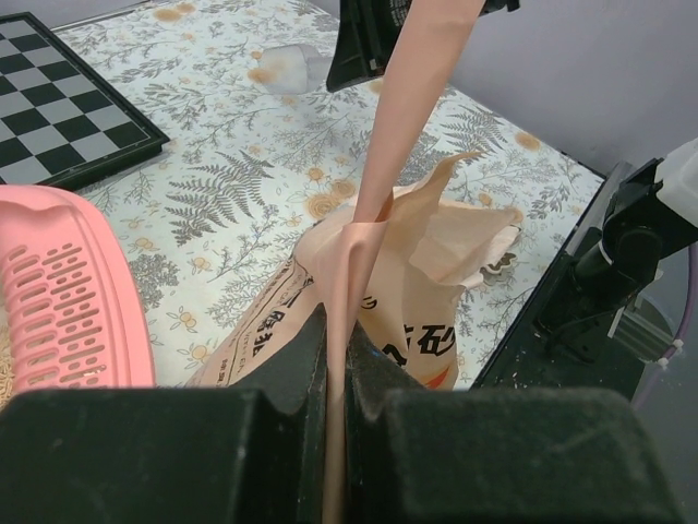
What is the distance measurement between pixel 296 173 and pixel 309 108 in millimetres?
133

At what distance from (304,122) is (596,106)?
0.438m

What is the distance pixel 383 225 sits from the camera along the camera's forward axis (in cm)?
9.6

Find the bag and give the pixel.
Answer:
(436,273)

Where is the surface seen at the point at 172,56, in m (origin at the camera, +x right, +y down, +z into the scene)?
(-0.239, -0.299, 0.604)

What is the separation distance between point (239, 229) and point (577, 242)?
414mm

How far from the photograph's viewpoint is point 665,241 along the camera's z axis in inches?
14.93

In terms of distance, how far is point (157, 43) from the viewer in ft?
2.023

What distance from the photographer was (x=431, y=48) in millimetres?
84

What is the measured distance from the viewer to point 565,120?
67.2 cm

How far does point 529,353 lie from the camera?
0.429m

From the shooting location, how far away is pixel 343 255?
95 millimetres

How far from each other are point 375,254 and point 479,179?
0.521m

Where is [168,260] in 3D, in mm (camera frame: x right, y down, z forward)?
(-165, -5, 409)

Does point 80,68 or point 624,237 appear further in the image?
point 80,68

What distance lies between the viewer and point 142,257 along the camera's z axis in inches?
15.95

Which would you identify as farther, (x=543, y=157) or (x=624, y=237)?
(x=543, y=157)

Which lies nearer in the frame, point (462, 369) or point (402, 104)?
point (402, 104)
